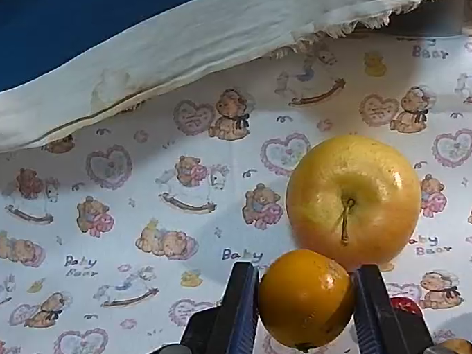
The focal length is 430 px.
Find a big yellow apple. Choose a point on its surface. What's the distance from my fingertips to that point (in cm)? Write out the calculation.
Where the fingertips would meet: pixel (299, 276), depth: about 13.1 cm
Big yellow apple: pixel (355, 201), depth: about 25.9 cm
Forward = object depth - fingertip depth = 25.9 - 13.1 = 12.8 cm
Right of the fingertips: about 3.4 cm
Down from the fingertips: about -1.3 cm
Distance = sqrt(forward^2 + right^2 + down^2) = sqrt(12.8^2 + 3.4^2 + (-1.3)^2) = 13.3 cm
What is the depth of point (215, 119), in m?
0.295
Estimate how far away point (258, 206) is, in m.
0.320
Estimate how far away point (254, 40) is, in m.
0.236
